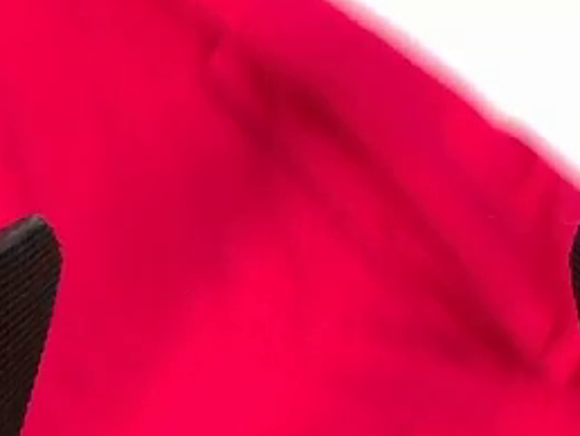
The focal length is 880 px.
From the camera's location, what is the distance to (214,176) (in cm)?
31.5

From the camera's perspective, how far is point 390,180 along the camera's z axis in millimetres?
314

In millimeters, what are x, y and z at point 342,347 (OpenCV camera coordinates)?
(19, 46, 319)

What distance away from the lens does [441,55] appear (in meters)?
0.325

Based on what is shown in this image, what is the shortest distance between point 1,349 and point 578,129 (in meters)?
0.258

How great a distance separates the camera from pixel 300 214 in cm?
31.8

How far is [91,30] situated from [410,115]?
11.7 cm

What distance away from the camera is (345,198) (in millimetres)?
317

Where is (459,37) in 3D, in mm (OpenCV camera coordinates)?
(64, -68, 326)

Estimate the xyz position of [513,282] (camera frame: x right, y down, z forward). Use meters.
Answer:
(0.079, 0.022, 0.313)

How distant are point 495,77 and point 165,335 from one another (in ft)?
0.504

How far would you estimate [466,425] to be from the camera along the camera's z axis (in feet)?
1.063

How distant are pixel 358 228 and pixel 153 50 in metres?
0.097

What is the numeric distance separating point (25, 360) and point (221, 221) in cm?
17.8

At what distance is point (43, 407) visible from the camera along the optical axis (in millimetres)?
309

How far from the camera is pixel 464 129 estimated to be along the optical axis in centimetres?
31.4

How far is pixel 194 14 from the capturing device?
1.028 ft

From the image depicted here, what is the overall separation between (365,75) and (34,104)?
117 mm
